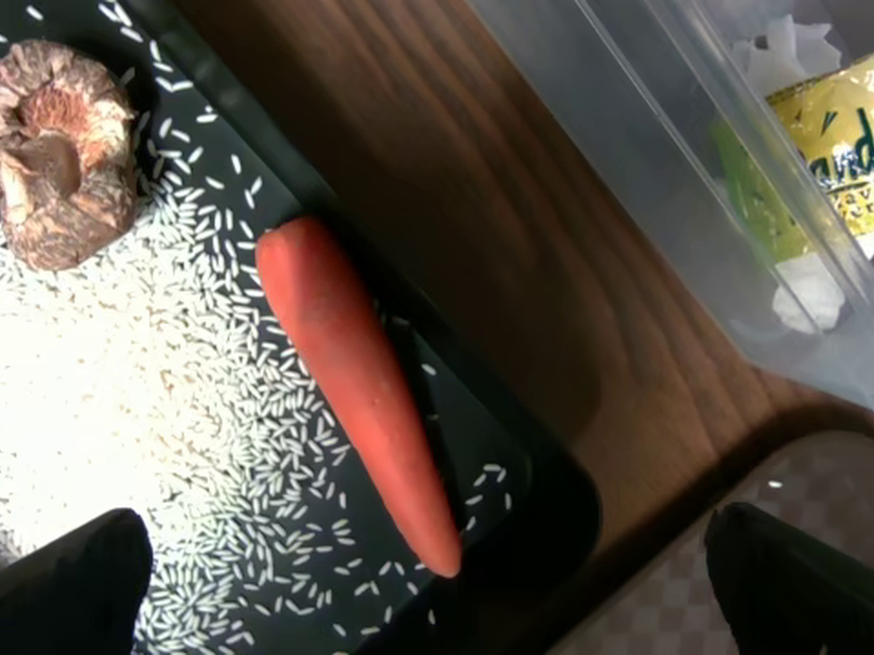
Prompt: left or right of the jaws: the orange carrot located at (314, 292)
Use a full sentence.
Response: From the hand's current position, the orange carrot located at (314, 292) is to the left.

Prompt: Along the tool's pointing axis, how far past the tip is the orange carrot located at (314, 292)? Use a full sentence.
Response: Only counting the approach direction, the orange carrot located at (314, 292) is forward of the fingertip plane by 9.7 centimetres.

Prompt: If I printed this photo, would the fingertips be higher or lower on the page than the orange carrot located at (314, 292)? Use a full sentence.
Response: In the photo, the fingertips appear lower than the orange carrot located at (314, 292).

